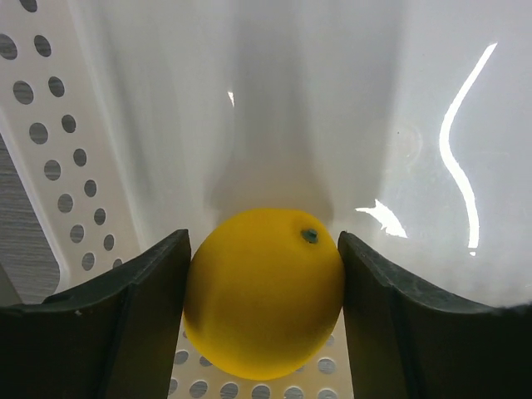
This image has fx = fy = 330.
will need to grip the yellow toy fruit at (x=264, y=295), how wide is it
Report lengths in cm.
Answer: Something like 5.9 centimeters.
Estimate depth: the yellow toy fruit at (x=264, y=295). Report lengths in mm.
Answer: 111 millimeters.
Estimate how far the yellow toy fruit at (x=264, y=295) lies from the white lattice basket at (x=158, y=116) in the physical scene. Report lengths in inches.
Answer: The distance is about 3.7 inches.
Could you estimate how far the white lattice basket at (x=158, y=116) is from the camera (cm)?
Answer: It's roughly 15.0 centimeters from the lens.
